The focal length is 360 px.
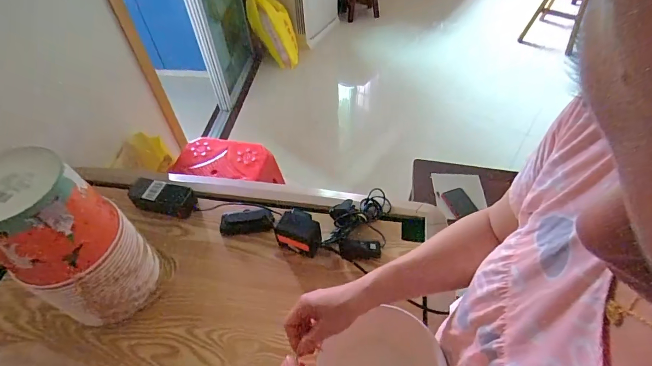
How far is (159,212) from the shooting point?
782 mm

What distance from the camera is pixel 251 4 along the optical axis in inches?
86.87

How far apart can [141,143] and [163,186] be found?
0.60 m

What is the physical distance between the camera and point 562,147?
305 millimetres

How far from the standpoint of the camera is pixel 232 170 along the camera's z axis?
3.782 ft

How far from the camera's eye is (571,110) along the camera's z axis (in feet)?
1.00

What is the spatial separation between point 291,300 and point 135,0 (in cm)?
239.3

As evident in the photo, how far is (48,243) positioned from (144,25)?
243.9 cm

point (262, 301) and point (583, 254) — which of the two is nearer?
point (583, 254)

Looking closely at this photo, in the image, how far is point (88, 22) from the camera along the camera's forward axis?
3.699 ft

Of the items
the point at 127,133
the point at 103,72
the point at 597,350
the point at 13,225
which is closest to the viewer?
the point at 597,350

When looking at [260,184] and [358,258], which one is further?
[260,184]

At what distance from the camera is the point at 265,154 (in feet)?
3.85

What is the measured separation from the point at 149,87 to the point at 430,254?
125.4 centimetres

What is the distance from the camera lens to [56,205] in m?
0.47

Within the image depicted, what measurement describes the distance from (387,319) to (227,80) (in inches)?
87.60

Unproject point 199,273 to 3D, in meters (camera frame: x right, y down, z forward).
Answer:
(-0.243, 0.175, 0.700)

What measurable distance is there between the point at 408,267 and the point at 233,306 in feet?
1.16

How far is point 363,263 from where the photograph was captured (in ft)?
2.24

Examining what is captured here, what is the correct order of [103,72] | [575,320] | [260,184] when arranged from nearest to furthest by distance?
1. [575,320]
2. [260,184]
3. [103,72]

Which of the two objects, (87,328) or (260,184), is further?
(260,184)

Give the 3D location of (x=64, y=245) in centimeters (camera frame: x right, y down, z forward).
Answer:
(-35.5, 8.5, 49.2)

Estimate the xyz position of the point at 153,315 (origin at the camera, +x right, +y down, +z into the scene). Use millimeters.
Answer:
(-307, 236, 645)
